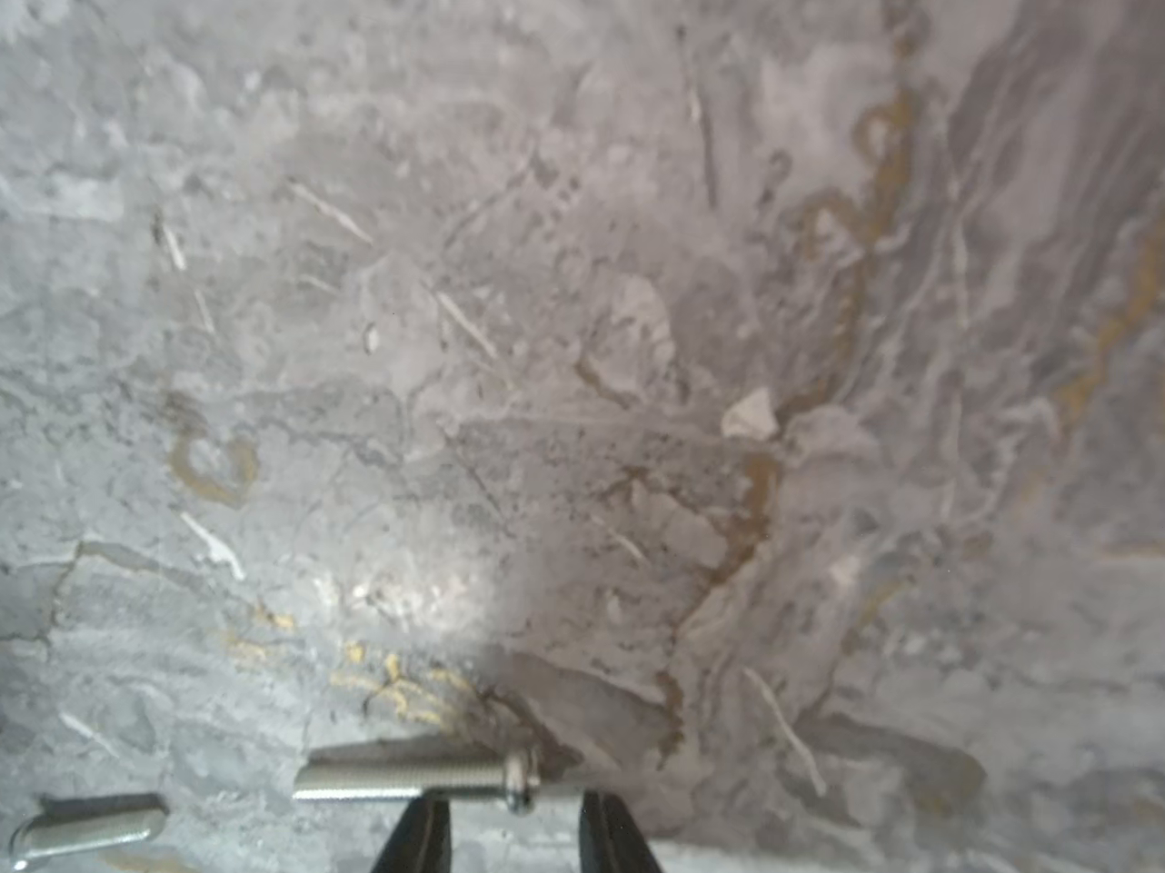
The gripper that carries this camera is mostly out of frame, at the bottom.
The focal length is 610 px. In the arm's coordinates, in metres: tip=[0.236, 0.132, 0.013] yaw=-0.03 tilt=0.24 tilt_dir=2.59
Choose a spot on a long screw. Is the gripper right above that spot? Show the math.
Long screw: pixel (334, 779)
Spot straight below the gripper: (531, 806)
Gap right in the picture ≈ -0.034 m
Gap up in the picture ≈ -0.002 m
Picture right, in the arm's axes = (cos(yaw), sin(yaw)) = (cos(-0.03), sin(-0.03)) = (1.000, -0.030)
Picture up, in the arm's axes = (-sin(yaw), cos(yaw)) = (0.030, 1.000)
Move = gap right × picture right + gap up × picture up = -0.034 × (1.000, -0.030) + (-0.002) × (0.030, 1.000) = (-0.034, -0.001) m
Goal = tip + move = (0.236, 0.132) + (-0.034, -0.001) = (0.202, 0.131) m
Distance to move = √((-0.034)² + (-0.001)²) = 0.034 m
Lined up (within 0.02 m)? 0.034 ≥ 0.02, so no
